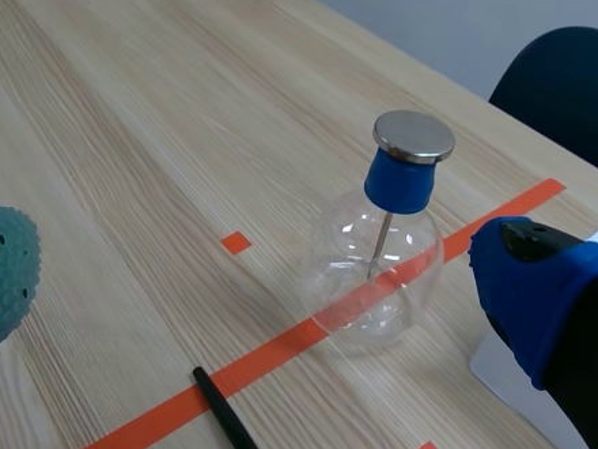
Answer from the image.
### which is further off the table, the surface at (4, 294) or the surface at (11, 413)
the surface at (4, 294)

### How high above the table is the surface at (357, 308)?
49 mm

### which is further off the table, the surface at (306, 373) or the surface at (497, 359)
the surface at (497, 359)

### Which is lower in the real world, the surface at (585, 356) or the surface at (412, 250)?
the surface at (412, 250)

